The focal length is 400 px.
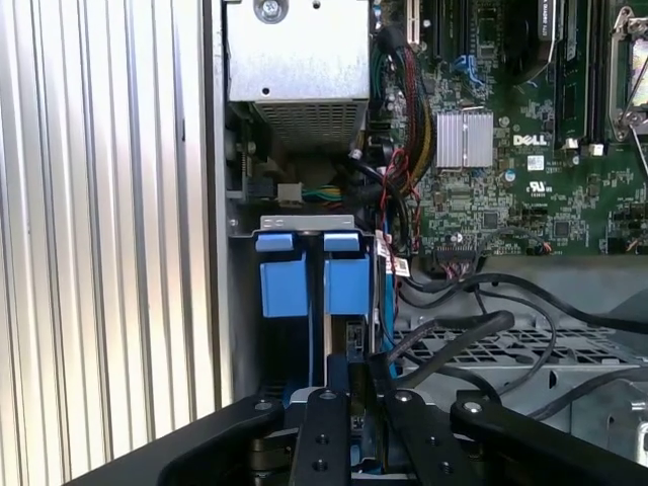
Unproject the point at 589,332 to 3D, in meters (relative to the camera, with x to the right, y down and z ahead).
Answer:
(0.211, 0.067, 0.313)

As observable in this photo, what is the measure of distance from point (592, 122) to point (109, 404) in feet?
1.532

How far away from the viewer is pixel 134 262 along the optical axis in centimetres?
35.0

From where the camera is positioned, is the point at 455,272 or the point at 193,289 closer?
the point at 455,272

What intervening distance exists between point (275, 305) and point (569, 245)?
0.855ft

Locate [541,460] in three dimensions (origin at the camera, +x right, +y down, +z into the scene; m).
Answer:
(0.046, 0.045, 0.084)

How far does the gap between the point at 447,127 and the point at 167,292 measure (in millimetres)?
272

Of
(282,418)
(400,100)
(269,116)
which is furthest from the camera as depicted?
(400,100)

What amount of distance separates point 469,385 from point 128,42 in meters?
0.379

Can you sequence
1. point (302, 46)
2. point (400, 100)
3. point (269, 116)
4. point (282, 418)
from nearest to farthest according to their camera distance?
1. point (282, 418)
2. point (302, 46)
3. point (269, 116)
4. point (400, 100)

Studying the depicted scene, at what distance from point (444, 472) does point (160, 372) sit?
0.334m

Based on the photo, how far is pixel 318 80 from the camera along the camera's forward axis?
0.575 feet

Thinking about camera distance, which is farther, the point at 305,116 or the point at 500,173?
the point at 500,173

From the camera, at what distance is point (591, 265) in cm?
33.4

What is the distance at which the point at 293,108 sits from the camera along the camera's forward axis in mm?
186

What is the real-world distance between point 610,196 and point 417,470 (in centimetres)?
33.4

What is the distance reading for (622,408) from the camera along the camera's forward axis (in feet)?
0.660

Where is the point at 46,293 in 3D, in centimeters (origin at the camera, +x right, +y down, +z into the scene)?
(-24.5, 4.0, 35.1)

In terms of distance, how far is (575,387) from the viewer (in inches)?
9.63

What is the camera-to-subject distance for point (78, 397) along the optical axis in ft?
1.169

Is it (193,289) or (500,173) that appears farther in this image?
(193,289)

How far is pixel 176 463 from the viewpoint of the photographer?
3.21 inches

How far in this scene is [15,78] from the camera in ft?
1.111
